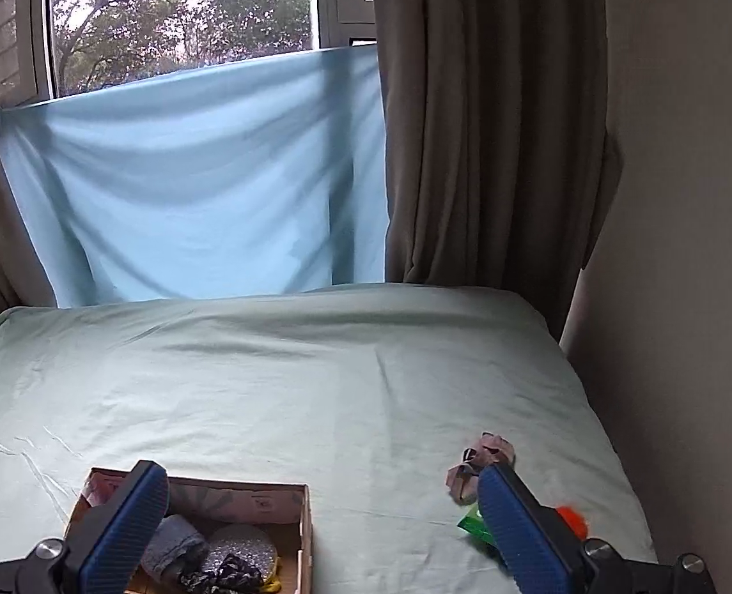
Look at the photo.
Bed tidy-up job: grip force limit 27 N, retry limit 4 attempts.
What's the z-distance of the open cardboard box at (303, 535) from the camera? (in inches) Reply in plain English.
The open cardboard box at (303, 535) sits about 13.6 in away.
Does the pale green sheet at (256, 395) lie beyond 50 in of the camera? (yes/no)
no
Find the difference in distance from the camera, the point at (23, 320) versus the spot at (224, 583). (in inches) Reply in plain English.
Around 18.2 in, I think.
how far is the spot at (224, 583) from the open cardboard box at (303, 535) in real life
(in inches) Reply in plain English.
Roughly 4.6 in.
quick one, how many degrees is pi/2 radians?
Pi/2 radians is 90 degrees.
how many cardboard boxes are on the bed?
There is one cardboard box on the bed.
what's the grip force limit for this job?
The grip force limit is 27 N.
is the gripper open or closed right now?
The gripper is open, with its fingers spread wide apart.
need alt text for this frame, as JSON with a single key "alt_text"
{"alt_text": "Gripper view of a bed by a window, with a box of small items and a few loose objects on the sheet"}
